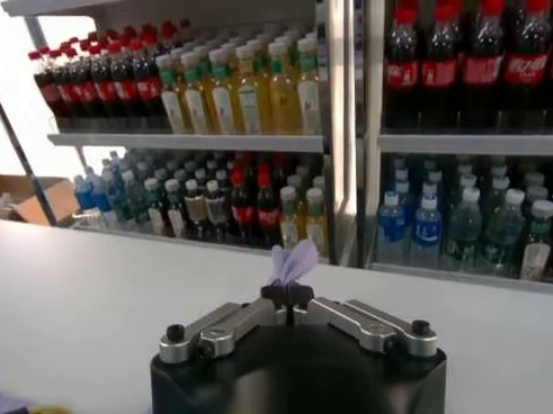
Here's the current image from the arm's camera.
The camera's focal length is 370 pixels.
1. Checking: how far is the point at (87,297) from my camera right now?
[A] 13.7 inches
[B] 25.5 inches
A
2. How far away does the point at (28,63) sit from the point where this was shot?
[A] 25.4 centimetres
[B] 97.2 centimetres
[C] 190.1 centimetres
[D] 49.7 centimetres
C
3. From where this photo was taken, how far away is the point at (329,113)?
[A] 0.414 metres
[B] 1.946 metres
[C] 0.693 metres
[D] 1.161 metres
C
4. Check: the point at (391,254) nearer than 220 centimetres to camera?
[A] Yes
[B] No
A
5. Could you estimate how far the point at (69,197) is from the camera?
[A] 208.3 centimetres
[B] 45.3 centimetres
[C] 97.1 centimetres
A
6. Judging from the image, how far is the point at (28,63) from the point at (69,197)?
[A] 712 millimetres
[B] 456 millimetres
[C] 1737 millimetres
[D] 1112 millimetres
A
